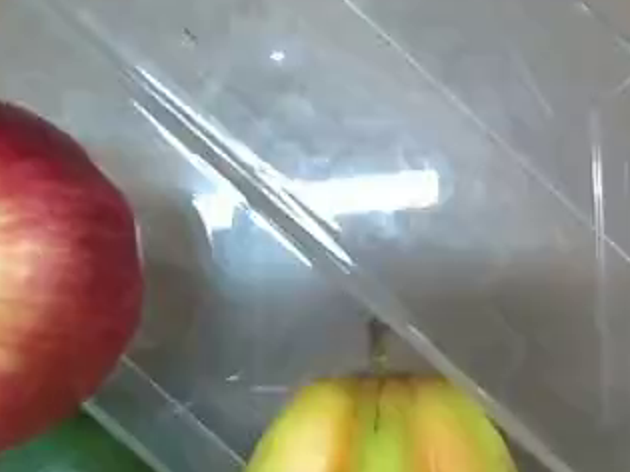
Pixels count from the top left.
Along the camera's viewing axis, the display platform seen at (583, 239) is 296mm out.
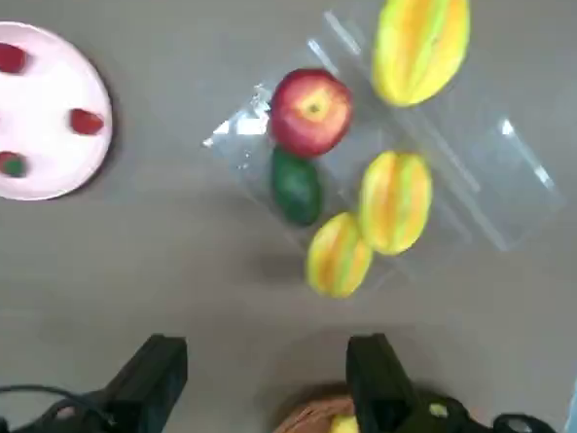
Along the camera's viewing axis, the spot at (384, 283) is 528mm out.
